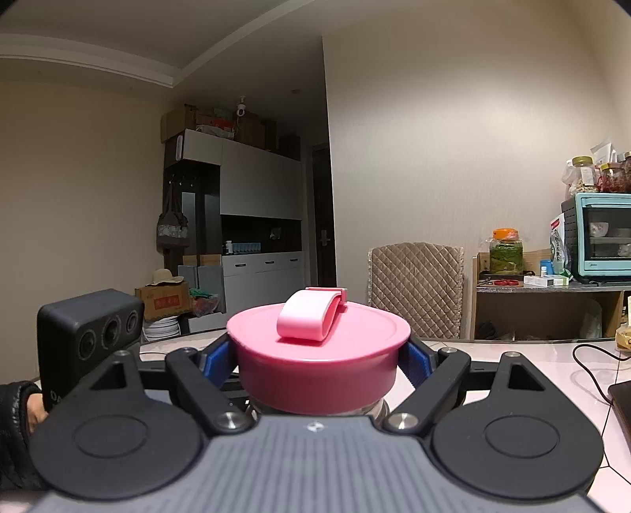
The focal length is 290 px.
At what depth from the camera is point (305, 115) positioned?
104.29 inches

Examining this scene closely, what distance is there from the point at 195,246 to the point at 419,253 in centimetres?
200.0

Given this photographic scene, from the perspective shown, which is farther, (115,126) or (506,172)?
(115,126)

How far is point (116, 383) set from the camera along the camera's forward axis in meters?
0.073

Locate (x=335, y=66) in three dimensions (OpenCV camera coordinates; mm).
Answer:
(107, -1173, 1445)

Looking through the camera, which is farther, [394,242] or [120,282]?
[120,282]

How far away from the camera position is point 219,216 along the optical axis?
2.365 metres

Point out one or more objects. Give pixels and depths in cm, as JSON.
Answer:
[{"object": "round pink lid", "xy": [318, 351], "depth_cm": 10.4}]

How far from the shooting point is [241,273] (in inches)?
99.83

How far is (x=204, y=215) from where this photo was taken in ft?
8.092

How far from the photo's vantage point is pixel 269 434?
0.165 feet

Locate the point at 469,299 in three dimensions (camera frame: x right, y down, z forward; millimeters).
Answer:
(662, 148, 1149)

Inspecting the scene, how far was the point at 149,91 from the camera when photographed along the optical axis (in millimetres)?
1826

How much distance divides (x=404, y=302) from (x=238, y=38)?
6.167ft

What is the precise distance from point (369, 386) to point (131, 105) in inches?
107.82

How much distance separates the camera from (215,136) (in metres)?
2.236

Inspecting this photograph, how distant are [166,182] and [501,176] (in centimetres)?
241.1
